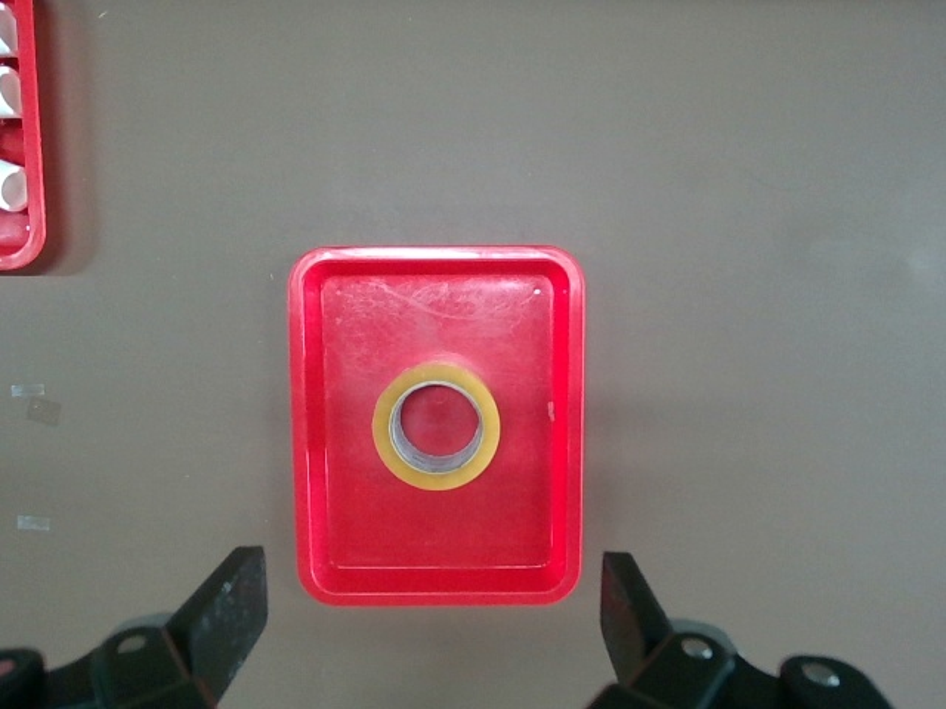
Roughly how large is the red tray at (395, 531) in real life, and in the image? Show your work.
Physical span ≈ 32.8 cm
Edge pixels: (435, 249), (439, 603)
Apparent span = √((439 − 435)² + (603 − 249)²) = 354 px
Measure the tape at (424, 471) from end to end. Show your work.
Physical span ≈ 11.2 cm
Edge pixels: (436, 362), (436, 489)
Apparent span = 489 − 362 = 127 px
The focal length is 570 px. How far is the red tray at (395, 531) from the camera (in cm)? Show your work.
Distance from the camera = focal length × physical span ÷ apparent span = 570 × 32.8 ÷ 354 = 52.8 cm
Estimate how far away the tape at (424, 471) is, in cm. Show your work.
Distance from the camera = focal length × physical span ÷ apparent span = 570 × 11.2 ÷ 127 = 50.3 cm
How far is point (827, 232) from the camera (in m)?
0.535
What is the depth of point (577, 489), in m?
0.535
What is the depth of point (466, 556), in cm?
56.0
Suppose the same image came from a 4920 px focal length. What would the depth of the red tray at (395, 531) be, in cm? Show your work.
Distance from the camera = focal length × physical span ÷ apparent span = 4920 × 32.8 ÷ 354 = 455.9 cm
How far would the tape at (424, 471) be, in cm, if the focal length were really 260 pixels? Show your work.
Distance from the camera = focal length × physical span ÷ apparent span = 260 × 11.2 ÷ 127 = 22.9 cm
